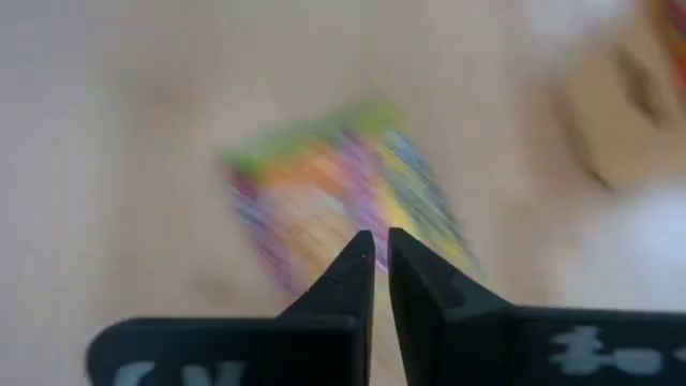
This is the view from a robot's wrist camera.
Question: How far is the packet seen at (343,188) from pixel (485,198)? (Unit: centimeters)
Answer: 10.3 cm

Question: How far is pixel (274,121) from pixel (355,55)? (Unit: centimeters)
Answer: 8.2 cm

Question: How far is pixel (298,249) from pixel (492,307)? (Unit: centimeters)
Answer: 14.9 cm

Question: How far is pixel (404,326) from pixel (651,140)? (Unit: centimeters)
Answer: 27.1 cm

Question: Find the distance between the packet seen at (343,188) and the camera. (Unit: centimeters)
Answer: 21.9 cm

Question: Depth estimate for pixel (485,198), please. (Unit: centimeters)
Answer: 24.5 cm

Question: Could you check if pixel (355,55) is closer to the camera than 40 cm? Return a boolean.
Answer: True

